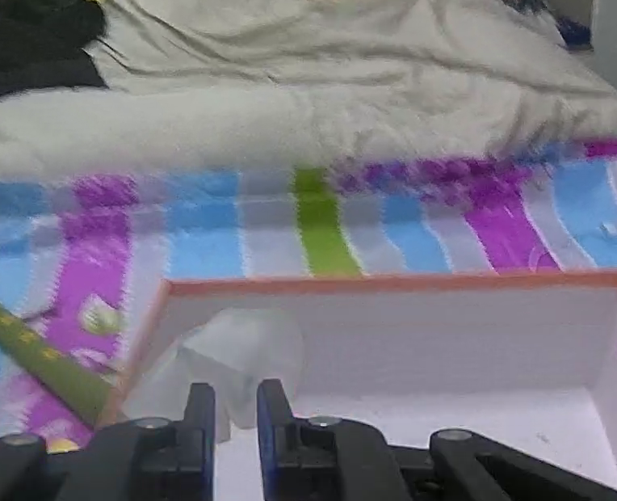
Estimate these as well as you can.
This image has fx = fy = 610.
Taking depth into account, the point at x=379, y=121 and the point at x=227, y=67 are 0.332 meters apart.
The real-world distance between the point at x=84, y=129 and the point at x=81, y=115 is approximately 0.040 meters.
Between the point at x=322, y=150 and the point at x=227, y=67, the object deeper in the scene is the point at x=227, y=67.
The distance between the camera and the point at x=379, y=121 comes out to 0.749 meters.
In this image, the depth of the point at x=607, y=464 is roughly 0.383 meters.
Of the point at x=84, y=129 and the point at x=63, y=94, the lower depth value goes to the point at x=84, y=129.
